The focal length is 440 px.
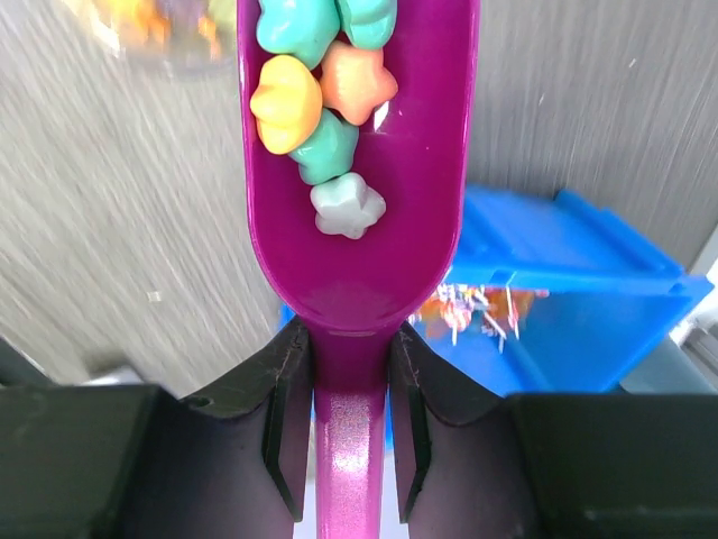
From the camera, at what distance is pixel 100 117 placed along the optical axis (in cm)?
21.2

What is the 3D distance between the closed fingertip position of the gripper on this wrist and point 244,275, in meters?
0.170

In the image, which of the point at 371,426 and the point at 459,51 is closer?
the point at 459,51

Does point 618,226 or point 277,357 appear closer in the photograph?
point 277,357

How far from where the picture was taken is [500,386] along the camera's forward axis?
1.148ft

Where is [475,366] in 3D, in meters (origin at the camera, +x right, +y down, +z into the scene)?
(0.094, 0.080, 0.359)

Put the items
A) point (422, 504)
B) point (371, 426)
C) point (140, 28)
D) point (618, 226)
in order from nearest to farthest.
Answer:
point (422, 504) < point (371, 426) < point (140, 28) < point (618, 226)

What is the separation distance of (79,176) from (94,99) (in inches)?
1.72

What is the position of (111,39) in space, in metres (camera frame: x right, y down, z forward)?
(-0.111, -0.102, 0.193)

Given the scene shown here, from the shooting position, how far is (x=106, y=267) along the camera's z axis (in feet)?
0.871

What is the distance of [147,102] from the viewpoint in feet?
0.701

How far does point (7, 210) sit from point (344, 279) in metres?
0.212

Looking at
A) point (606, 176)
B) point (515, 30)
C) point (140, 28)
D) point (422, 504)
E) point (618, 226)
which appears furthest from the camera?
point (606, 176)

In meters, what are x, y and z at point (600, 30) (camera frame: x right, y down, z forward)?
(0.143, -0.141, 0.258)

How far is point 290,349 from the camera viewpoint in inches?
4.12

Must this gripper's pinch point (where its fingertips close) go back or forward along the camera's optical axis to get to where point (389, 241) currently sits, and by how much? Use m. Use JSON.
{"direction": "back", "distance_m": 0.027}

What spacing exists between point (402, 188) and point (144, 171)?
174 mm

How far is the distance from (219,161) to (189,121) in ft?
0.085

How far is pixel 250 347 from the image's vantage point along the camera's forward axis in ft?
1.146

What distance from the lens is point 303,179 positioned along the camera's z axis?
121 mm

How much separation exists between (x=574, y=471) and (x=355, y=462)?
0.118m

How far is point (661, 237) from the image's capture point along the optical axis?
0.414 meters

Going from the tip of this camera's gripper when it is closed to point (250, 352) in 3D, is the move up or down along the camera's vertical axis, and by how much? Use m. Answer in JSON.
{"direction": "down", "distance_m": 0.048}

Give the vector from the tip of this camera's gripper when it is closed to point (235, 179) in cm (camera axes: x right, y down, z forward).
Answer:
(-7.0, -7.0, 10.3)

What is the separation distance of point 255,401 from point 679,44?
347 mm

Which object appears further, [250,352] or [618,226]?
[250,352]

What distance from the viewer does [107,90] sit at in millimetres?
205
